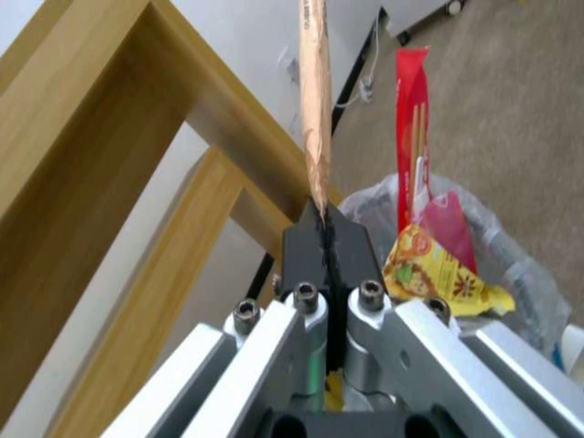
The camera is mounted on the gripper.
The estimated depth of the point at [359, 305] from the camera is 4 in.
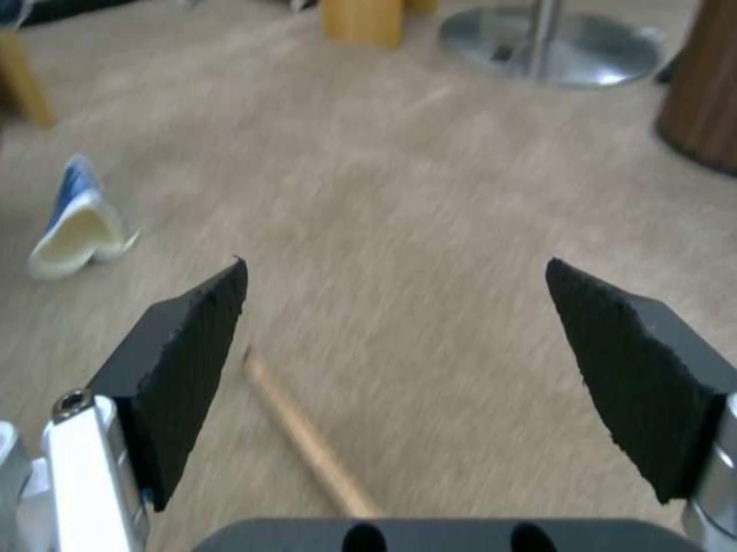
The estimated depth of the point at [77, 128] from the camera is 28 in.
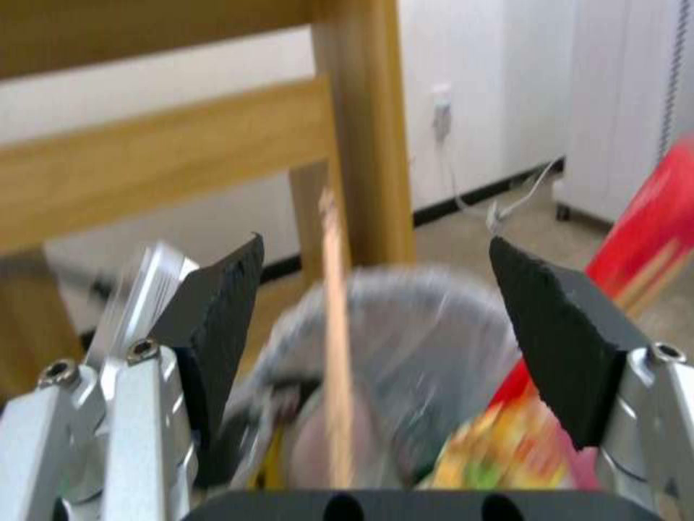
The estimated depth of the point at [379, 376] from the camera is 10 in.
